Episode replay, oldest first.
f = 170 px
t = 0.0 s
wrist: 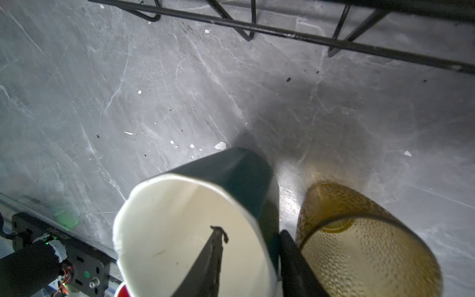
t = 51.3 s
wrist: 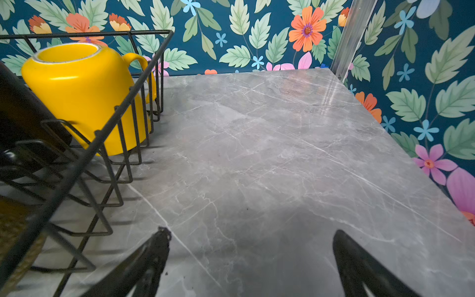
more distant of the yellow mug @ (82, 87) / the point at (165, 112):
the point at (165, 112)
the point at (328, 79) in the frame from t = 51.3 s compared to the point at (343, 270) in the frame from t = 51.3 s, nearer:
the point at (343, 270) in the frame from t = 51.3 s
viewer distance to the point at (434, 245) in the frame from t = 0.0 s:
0.152 meters
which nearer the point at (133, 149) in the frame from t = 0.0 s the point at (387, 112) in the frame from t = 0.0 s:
the point at (387, 112) in the frame from t = 0.0 s
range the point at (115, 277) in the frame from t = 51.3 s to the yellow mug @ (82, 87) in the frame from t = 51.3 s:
0.163 meters
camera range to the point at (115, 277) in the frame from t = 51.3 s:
0.060 meters
